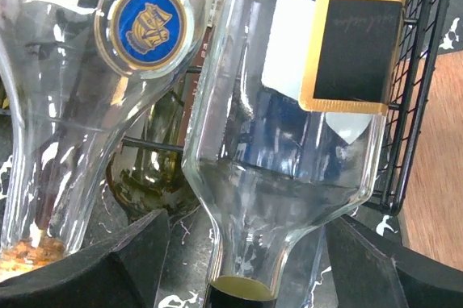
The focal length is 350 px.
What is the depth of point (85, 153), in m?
0.14
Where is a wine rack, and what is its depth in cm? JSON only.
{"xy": [425, 29], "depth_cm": 15.7}
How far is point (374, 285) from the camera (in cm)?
9.2
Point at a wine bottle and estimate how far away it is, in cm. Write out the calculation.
Location: (282, 146)
Opposite edges: (185, 145), (373, 182)
Span in pixels = √((373 − 185)² + (182 − 145)²) = 192 px
Physical span ≈ 6.6 cm
Distance from the camera = focal length × physical span ÷ span in pixels = 350 × 6.6 ÷ 192 = 12.0 cm
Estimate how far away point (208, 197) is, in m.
0.12
